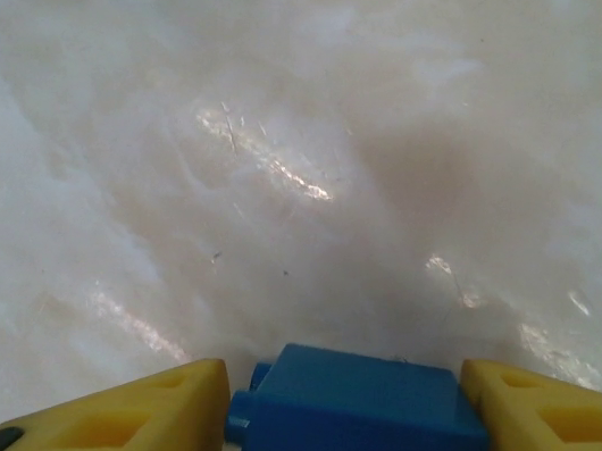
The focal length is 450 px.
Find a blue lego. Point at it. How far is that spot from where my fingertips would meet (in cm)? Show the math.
Where the fingertips would meet: at (345, 381), depth ≈ 9.3 cm
Blue lego: at (320, 415), depth ≈ 7.1 cm
Forward = object depth - fingertip depth = 7.1 - 9.3 = -2.2 cm
Right of the fingertips ≈ -0.4 cm
Down from the fingertips ≈ -0.3 cm
Distance = √(forward² + right² + down²) = √((-2.2)² + (-0.4)² + (-0.3)²) = 2.3 cm
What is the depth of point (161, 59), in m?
0.106
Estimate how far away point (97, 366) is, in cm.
10.5
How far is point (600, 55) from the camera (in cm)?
10.1
